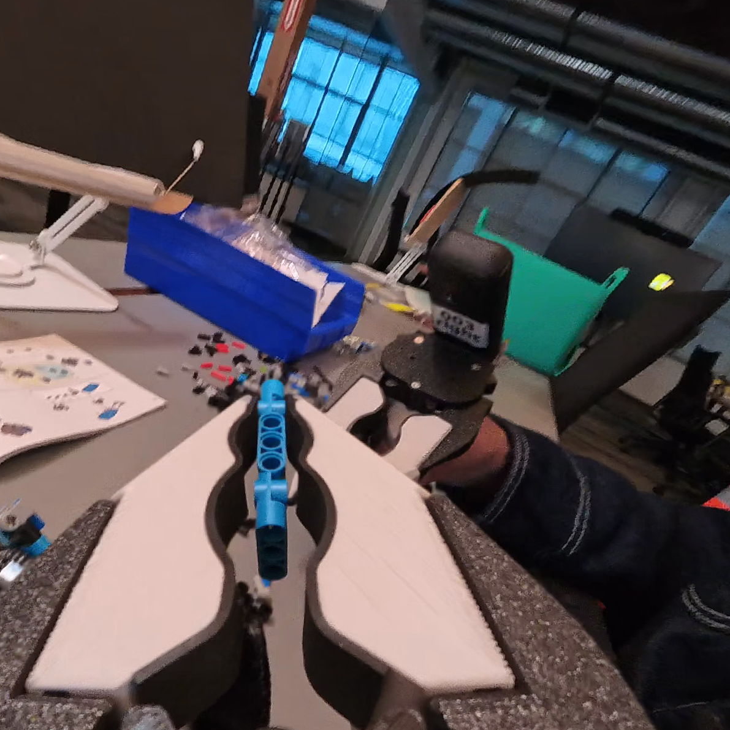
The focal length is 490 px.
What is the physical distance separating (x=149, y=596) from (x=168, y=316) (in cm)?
56.7

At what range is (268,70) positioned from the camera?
13.936ft

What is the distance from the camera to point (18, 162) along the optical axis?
360 mm

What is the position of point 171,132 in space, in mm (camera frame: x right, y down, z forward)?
(-196, -222, 507)

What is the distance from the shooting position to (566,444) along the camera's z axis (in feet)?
12.558

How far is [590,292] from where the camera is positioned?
143.6cm

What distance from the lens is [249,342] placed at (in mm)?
623

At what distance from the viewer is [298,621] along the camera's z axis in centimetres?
25.4

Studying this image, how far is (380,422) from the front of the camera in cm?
33.1

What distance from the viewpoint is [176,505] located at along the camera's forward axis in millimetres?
85

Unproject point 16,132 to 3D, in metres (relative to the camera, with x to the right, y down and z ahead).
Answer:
(-0.266, -0.173, 0.369)

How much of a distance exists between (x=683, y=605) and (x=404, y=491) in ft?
1.140
